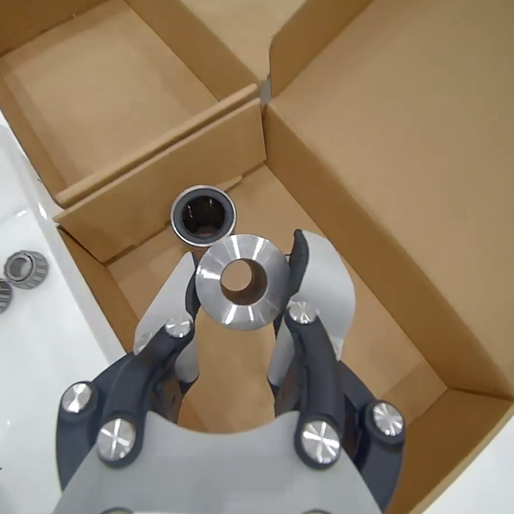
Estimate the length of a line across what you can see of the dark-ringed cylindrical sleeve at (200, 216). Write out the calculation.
Actual size ≈ 5.1 cm
Endpoints: (174, 232), (230, 198)
Size in pixels = √((230 - 174)² + (232 - 198)²) = 66 px
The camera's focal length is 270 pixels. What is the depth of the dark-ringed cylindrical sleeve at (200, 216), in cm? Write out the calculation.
Depth = focal length × actual size / size in pixels = 270 × 5.1 / 66 = 20.9 cm
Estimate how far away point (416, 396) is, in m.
0.242
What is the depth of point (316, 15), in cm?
18.9
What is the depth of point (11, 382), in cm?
24.9
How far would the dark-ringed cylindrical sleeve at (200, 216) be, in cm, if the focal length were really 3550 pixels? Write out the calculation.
Depth = focal length × actual size / size in pixels = 3550 × 5.1 / 66 = 274.3 cm
